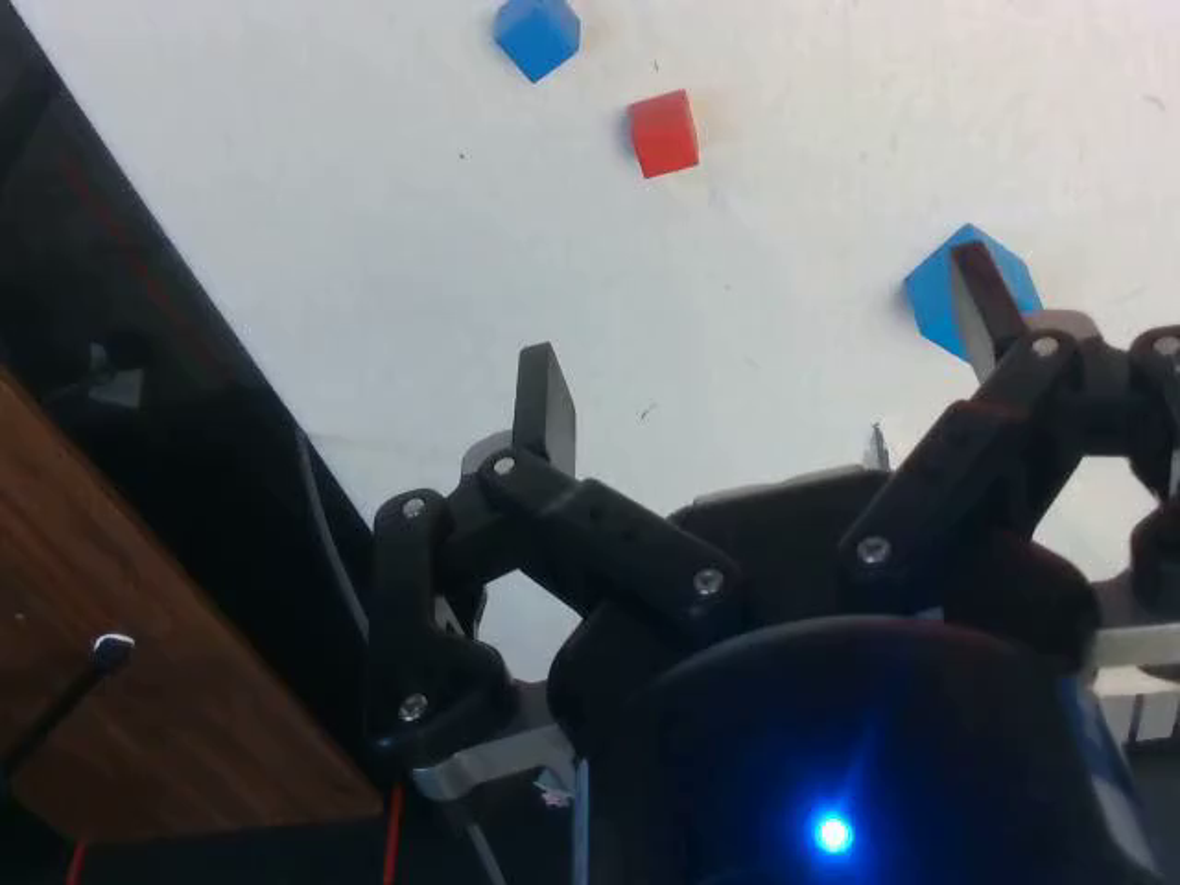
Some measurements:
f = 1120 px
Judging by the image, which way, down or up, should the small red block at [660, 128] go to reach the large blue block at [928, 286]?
down
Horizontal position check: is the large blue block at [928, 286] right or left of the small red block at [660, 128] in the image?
right
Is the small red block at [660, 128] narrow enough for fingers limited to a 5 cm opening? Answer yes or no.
yes
